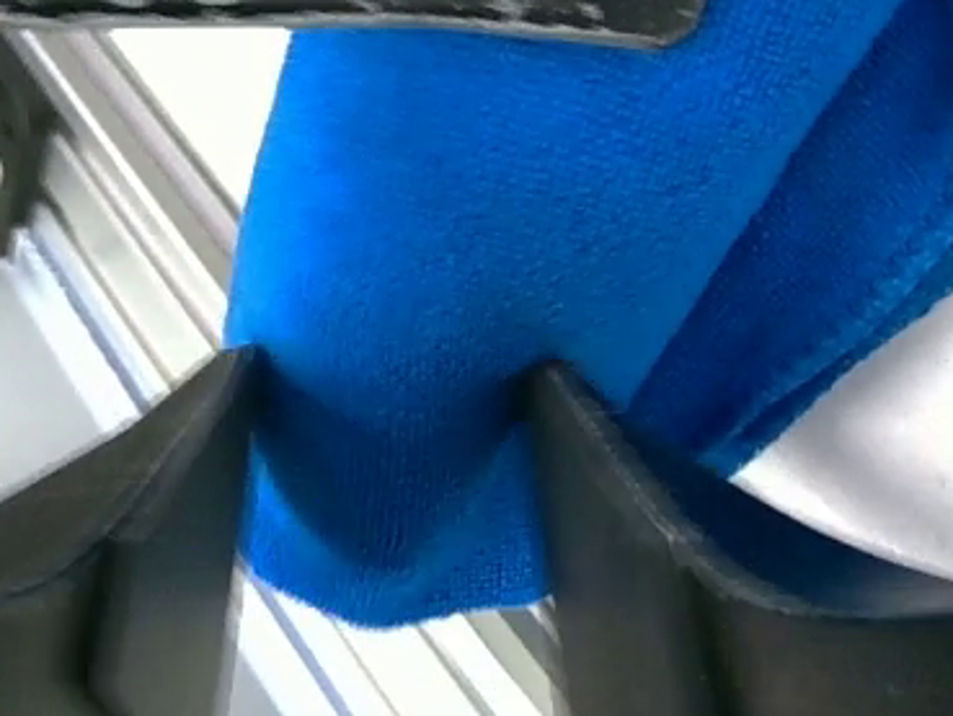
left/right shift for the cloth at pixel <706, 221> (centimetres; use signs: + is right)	4.0
